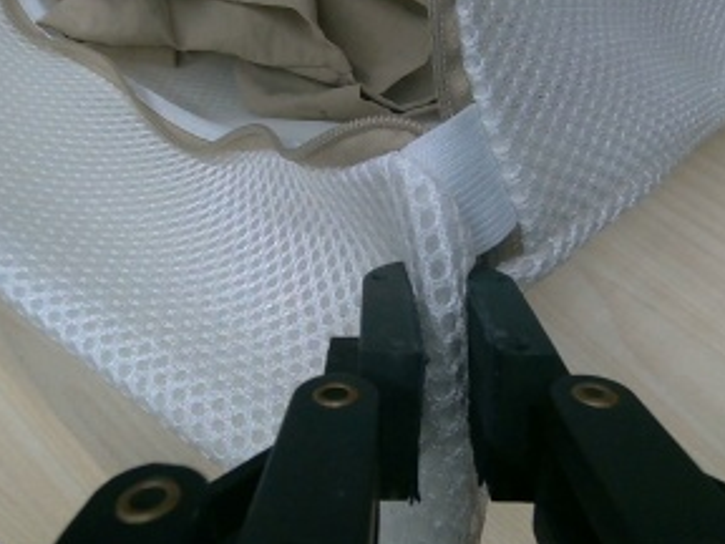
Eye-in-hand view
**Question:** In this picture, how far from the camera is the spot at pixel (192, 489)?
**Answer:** 0.059 m

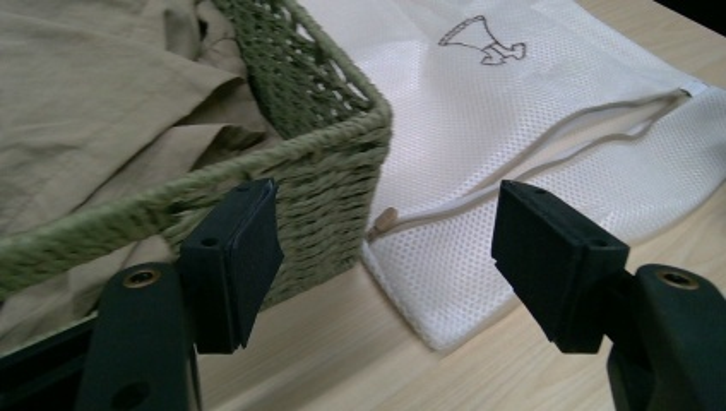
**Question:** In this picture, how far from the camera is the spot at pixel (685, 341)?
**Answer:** 0.054 m

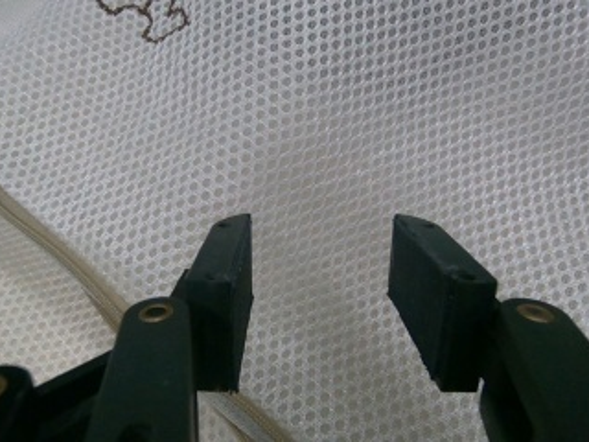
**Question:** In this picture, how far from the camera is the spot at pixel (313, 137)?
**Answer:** 0.167 m

